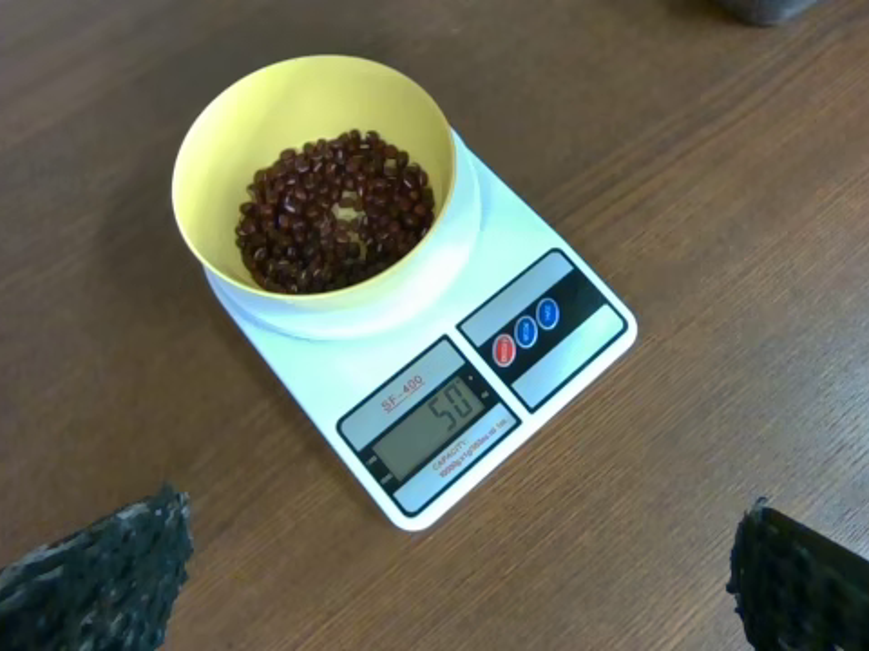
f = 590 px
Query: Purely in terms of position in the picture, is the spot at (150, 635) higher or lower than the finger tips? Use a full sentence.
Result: In the picture, the spot at (150, 635) appears lower than the finger tips.
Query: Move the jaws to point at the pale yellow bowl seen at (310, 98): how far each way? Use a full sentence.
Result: Lining the jaws up with the pale yellow bowl requires a translation of 0.076 m to the left and 0.047 m up.
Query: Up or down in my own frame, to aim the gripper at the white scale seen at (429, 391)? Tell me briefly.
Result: It's down in the gripper's frame.
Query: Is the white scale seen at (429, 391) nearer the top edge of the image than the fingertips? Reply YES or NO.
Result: YES.
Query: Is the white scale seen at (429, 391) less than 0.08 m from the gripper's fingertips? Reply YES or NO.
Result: NO.
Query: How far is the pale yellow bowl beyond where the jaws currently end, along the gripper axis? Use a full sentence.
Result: Along where the gripper points, the separation between its tips and the pale yellow bowl is 0.229 m.
